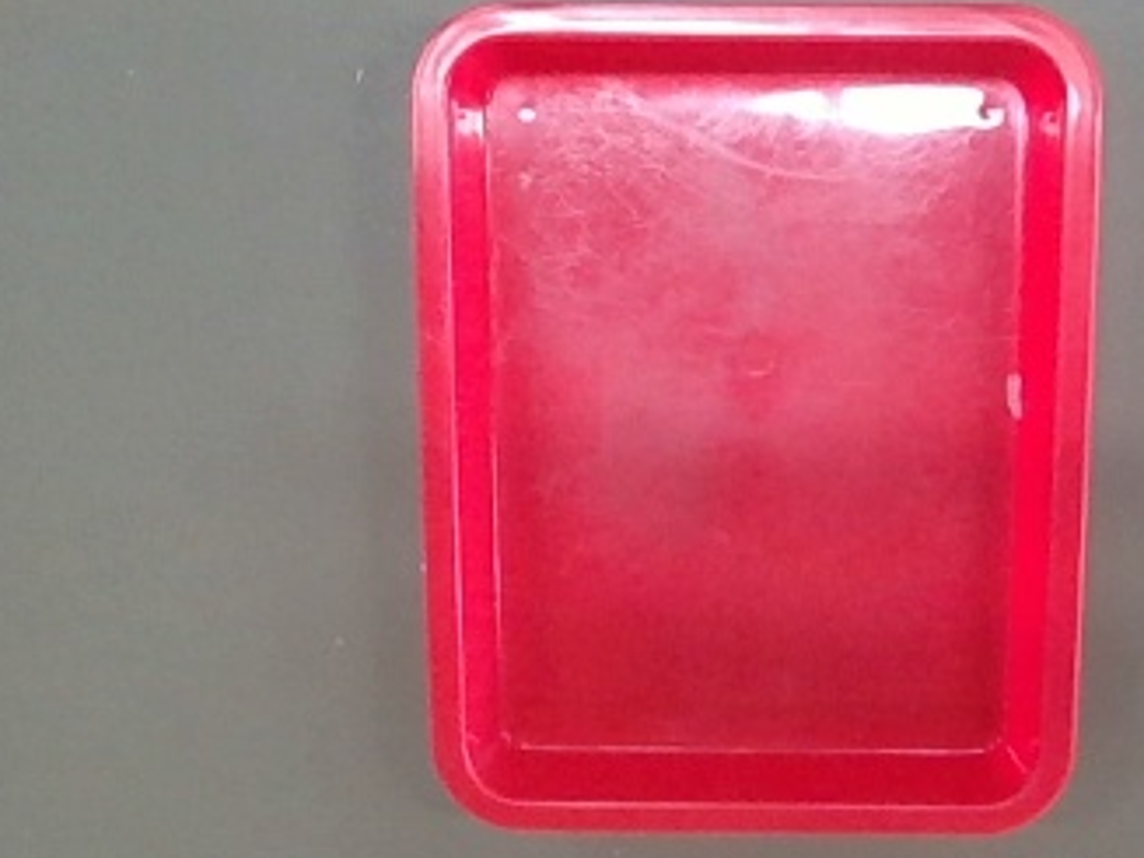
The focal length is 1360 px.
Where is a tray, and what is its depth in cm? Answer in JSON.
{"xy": [753, 264], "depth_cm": 55.7}
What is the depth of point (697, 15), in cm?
52.5
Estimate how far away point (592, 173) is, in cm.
55.2
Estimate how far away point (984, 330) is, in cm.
56.0
